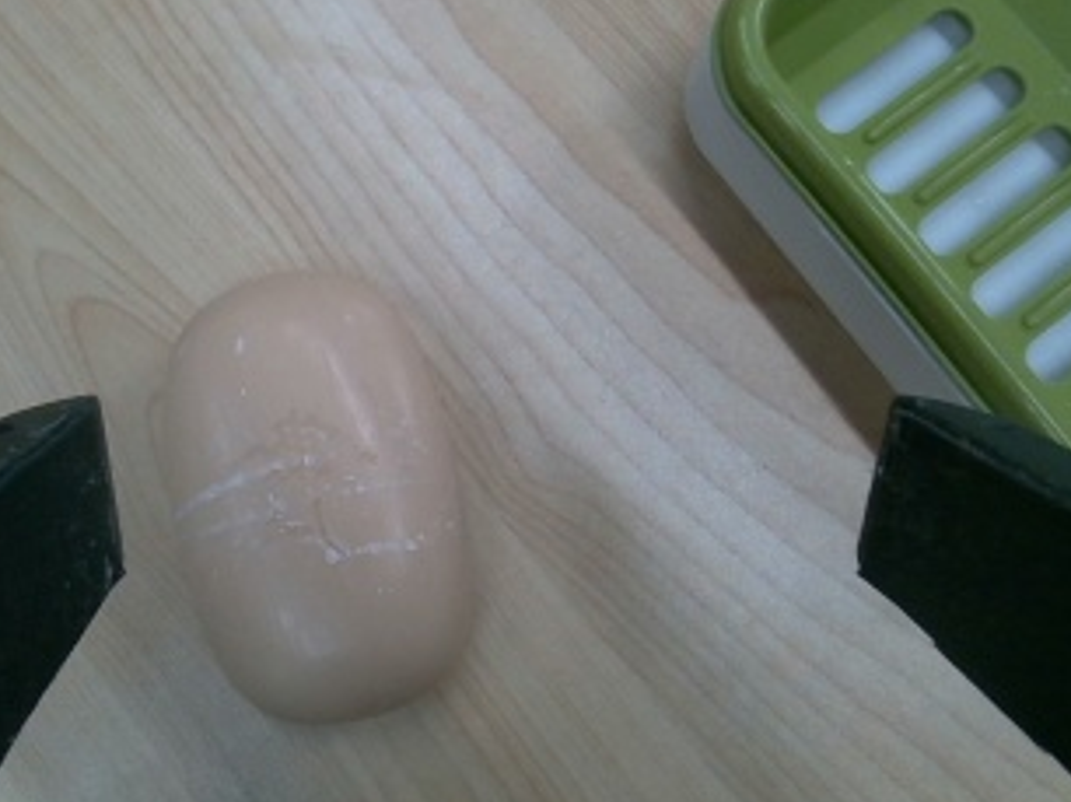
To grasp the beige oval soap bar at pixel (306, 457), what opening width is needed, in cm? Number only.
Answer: 5
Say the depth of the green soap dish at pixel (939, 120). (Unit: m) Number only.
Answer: 0.17
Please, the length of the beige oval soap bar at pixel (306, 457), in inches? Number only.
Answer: 3
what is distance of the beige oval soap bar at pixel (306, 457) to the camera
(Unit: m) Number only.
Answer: 0.14
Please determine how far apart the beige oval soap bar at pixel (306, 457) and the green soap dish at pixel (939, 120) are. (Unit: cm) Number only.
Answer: 16
